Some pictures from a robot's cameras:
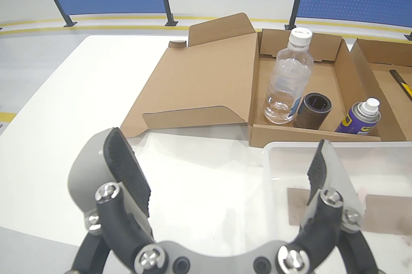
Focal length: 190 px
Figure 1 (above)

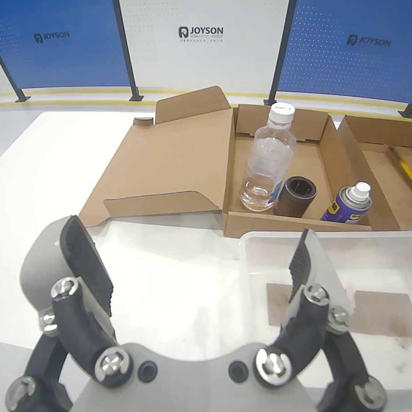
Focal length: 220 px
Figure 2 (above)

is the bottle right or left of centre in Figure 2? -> right
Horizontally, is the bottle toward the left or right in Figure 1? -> right
